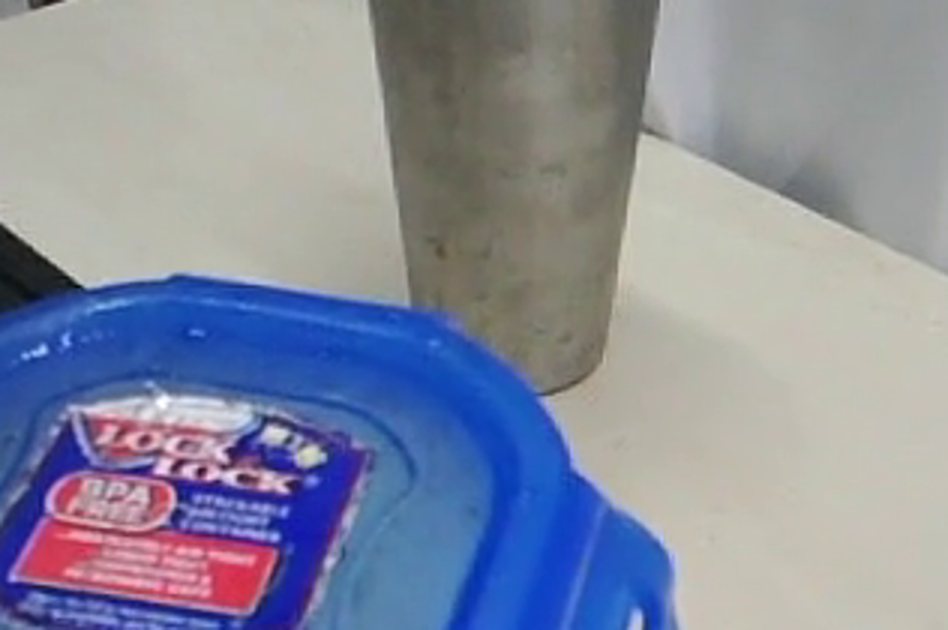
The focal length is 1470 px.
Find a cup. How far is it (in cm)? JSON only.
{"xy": [508, 91], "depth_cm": 39.5}
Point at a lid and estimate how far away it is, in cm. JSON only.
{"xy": [163, 562], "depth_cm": 15.2}
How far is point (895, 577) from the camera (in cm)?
41.0
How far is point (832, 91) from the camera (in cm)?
52.9
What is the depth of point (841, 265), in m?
0.532
